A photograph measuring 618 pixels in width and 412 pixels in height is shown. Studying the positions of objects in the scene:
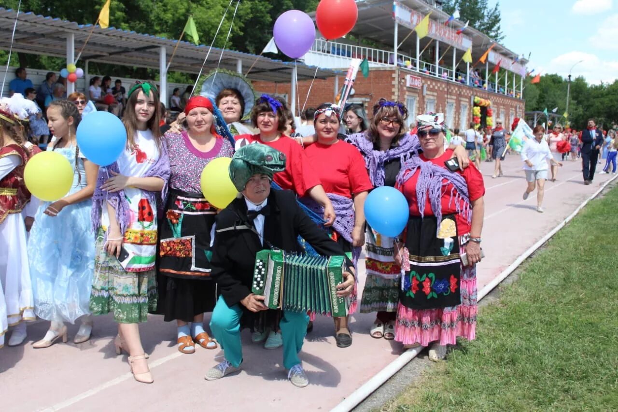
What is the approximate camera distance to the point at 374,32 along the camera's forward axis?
101 feet

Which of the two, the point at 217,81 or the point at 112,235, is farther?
the point at 217,81

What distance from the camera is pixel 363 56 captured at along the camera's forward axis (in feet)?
90.1

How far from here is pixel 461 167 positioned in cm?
375

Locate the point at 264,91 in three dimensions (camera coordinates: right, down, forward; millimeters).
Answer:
(-2329, -5992, 27375)

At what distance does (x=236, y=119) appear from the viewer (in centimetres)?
435

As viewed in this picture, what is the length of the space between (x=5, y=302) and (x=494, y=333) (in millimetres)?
3732

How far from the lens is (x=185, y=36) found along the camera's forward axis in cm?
2320

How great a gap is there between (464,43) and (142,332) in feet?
108

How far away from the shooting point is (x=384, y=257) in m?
4.27

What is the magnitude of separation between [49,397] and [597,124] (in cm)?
7737

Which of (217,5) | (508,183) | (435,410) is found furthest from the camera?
(217,5)

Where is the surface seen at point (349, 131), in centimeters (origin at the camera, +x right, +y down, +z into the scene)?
(51, -94, 661)

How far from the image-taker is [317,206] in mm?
3984

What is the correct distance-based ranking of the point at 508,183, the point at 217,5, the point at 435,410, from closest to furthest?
the point at 435,410 → the point at 508,183 → the point at 217,5

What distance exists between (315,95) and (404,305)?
72.7 ft

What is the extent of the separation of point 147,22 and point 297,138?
22.3 m

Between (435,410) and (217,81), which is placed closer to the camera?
(435,410)

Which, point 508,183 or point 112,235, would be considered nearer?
point 112,235

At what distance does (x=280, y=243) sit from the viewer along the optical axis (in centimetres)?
337

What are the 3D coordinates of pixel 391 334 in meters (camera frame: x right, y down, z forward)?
(0.69, 1.07, 4.36)

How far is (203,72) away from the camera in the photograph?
59.2ft

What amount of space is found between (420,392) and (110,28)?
11003mm
